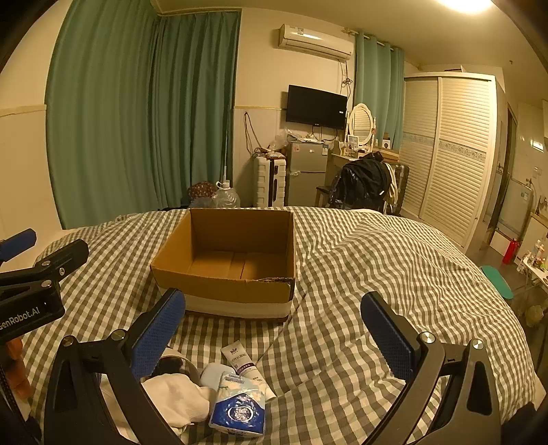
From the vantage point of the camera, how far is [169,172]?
205.6 cm

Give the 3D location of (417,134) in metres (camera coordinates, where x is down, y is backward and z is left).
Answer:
(-1.238, -2.051, -1.861)

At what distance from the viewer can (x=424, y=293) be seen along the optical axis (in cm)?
34.2

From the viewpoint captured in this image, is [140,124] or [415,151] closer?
[140,124]

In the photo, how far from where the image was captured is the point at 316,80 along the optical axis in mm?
1924

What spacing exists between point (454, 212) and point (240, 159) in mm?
2455

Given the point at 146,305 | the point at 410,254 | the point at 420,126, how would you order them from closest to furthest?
the point at 146,305 → the point at 410,254 → the point at 420,126

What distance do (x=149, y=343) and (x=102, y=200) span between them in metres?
1.378

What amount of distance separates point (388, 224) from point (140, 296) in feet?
2.335

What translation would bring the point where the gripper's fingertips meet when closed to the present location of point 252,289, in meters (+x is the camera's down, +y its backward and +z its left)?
(0.042, -0.141, 0.028)

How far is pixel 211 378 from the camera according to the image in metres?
0.223

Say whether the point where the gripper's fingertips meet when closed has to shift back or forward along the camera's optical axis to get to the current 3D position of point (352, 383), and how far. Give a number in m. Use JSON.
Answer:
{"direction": "forward", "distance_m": 0.036}

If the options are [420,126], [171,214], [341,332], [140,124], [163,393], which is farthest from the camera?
[420,126]

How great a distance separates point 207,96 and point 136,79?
844 millimetres

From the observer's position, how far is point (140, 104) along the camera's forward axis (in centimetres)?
144.7

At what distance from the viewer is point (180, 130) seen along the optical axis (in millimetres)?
1926

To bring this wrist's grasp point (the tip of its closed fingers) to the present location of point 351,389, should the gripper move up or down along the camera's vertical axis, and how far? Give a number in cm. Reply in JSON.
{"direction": "down", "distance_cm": 12.7}

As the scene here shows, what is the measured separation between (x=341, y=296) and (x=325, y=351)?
0.114 meters

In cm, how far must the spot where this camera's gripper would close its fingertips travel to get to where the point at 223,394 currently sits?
15.0

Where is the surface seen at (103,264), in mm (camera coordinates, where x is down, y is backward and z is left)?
(65, -297, 318)

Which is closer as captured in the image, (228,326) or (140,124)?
(228,326)

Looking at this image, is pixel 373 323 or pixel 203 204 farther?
pixel 203 204

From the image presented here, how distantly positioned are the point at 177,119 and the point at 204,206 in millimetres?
1037

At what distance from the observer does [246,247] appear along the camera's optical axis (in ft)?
1.510

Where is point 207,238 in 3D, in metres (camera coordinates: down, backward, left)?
(0.019, -0.449, 0.144)

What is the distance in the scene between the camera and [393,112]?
2.189 meters

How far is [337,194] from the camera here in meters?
1.440
